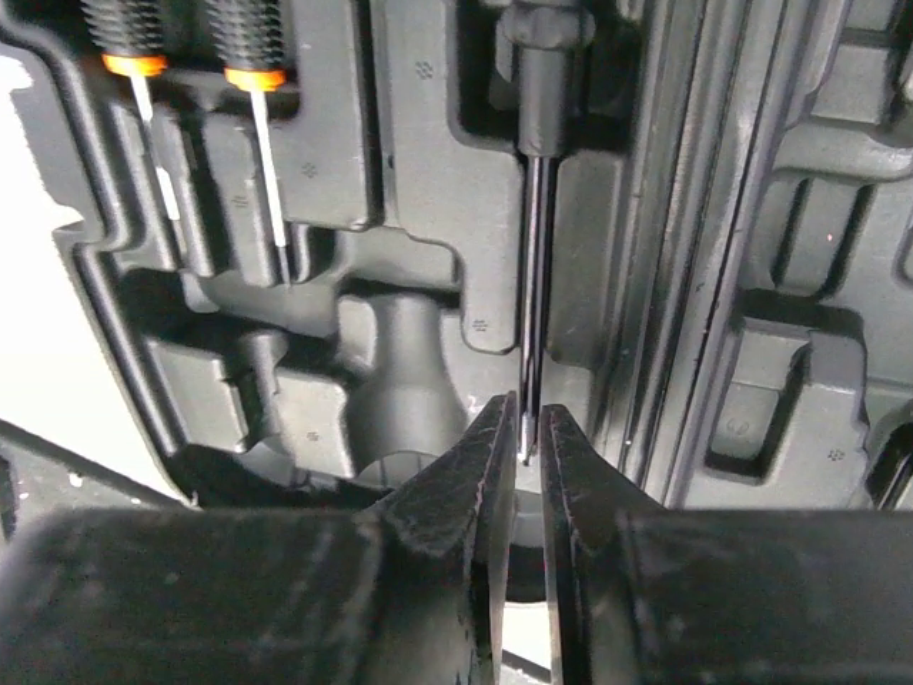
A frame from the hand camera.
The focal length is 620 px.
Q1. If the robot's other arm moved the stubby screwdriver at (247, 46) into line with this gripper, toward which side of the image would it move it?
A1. Right

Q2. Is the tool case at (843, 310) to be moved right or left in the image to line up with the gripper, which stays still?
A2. Left

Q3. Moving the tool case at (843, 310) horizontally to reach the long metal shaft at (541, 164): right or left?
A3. Left

